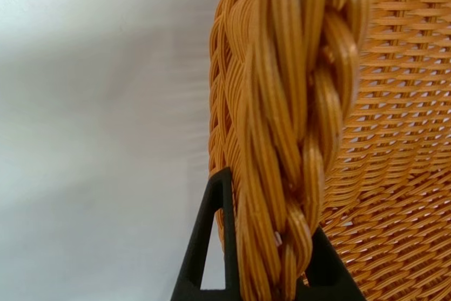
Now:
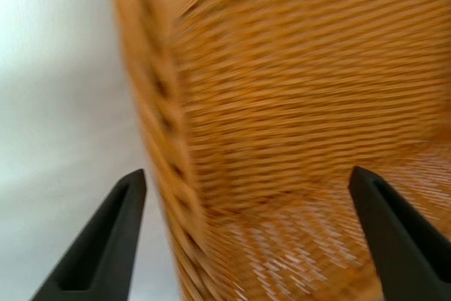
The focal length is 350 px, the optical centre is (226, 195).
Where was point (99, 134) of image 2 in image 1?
[94, 129]
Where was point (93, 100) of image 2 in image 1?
[89, 91]
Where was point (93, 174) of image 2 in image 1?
[85, 173]
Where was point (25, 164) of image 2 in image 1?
[9, 160]
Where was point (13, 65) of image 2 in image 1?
out of view
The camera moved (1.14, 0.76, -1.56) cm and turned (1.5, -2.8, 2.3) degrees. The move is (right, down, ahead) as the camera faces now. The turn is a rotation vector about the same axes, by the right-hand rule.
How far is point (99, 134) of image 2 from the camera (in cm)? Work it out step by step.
Match in image 1: (94, 129)
Lens distortion: small
Corrected for the turn = (94, 129) rotated by (-1.5, 2.8, -2.3) degrees = (111, 144)
Disparity in x = 111 - 99 = 12 px
Pixels from centre = 111 - 226 = -115 px
Depth = (focal length * move right - pixels from centre * move ahead) / disparity = (350 * 1.14 - (-115) * (-1.56)) / 12 = (399 - 179.4) / 12 = 219.6 / 12 = 18.3 cm
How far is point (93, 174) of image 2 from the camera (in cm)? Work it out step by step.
Match in image 1: (85, 173)
Lens distortion: small
Corrected for the turn = (85, 173) rotated by (-1.5, 2.8, -2.3) degrees = (104, 188)
Disparity in y = 188 - 174 = 14 px
Pixels from centre = 188 - 195 = -7 px
Depth = (focal length * move down - pixels from centre * move ahead) / disparity = (350 * 0.76 - (-7) * (-1.56)) / 14 = (266 - 10.92) / 14 = 255.08 / 14 = 18.2 cm
